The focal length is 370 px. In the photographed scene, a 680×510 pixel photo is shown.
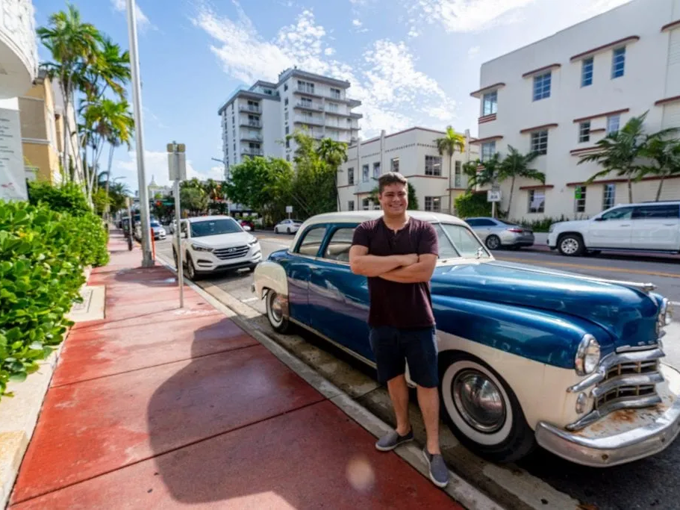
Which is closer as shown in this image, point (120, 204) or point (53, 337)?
point (53, 337)

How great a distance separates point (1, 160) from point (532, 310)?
27.5 ft

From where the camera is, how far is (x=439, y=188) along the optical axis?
28535 mm

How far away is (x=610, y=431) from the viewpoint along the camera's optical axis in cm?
202

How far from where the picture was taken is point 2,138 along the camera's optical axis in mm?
6277

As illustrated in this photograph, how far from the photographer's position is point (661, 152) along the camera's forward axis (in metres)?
14.5

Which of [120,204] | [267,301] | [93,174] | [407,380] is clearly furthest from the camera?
[120,204]

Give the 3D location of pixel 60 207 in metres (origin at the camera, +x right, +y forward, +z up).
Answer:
(-8.10, 10.63, 1.39)

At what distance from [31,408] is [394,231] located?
3197 mm

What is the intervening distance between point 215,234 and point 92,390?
7214mm

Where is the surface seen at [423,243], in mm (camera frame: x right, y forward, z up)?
(534, 2326, 72)

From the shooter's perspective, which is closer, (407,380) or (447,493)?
(447,493)

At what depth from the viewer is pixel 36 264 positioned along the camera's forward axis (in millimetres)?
3237

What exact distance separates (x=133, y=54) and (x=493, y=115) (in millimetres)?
18799

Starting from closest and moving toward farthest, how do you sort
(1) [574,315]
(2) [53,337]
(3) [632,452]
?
(3) [632,452] < (1) [574,315] < (2) [53,337]

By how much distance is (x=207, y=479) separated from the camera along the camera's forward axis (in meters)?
2.34

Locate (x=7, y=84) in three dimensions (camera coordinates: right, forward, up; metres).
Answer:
(-5.32, 5.89, 2.73)

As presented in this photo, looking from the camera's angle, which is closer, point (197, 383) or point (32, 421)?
point (32, 421)

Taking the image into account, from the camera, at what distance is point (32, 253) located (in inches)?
127

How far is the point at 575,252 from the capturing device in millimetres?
12744

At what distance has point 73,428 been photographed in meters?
2.94

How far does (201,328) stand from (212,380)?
1.91m

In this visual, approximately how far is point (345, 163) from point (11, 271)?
33498mm
